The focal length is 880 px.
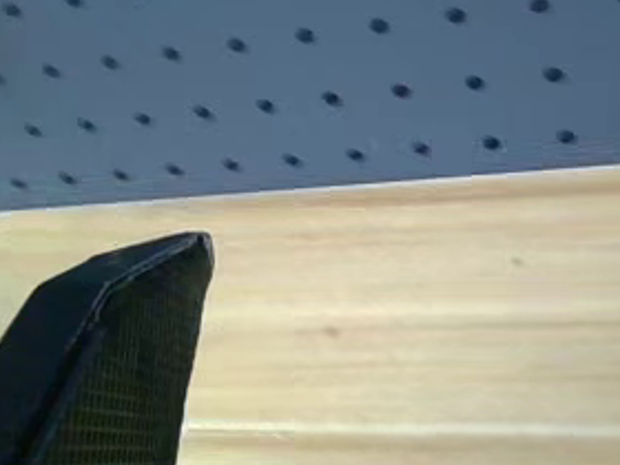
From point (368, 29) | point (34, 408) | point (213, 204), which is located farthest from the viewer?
point (213, 204)

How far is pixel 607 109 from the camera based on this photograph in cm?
25.6

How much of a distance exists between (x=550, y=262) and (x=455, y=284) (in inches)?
1.11

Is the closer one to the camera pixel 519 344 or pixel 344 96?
pixel 519 344

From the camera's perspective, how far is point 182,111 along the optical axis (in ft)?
1.010

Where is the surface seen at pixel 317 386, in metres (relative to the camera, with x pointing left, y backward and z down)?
(-0.003, -0.245, 0.042)

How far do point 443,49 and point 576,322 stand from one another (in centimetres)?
9.1

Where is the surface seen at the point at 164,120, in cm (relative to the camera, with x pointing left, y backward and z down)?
(5.0, -31.4, -3.9)

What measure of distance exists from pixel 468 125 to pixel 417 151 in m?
0.021

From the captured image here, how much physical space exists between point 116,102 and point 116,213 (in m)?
0.048

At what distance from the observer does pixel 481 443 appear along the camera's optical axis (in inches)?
8.34

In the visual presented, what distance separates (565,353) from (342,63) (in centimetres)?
11.4

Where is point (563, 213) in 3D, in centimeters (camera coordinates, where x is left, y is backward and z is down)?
(-7.6, -25.5, -0.6)

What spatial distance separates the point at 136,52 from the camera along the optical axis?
0.967 feet

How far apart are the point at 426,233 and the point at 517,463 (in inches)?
3.46

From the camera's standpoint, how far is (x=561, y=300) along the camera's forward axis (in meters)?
0.233

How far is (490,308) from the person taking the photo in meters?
0.240

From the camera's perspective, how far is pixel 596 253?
239 millimetres

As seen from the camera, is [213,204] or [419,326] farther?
[213,204]

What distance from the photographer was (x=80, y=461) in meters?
0.070

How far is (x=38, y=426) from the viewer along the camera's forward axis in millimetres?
67

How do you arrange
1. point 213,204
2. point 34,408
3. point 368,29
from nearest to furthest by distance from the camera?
1. point 34,408
2. point 368,29
3. point 213,204

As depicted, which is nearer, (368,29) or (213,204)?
(368,29)
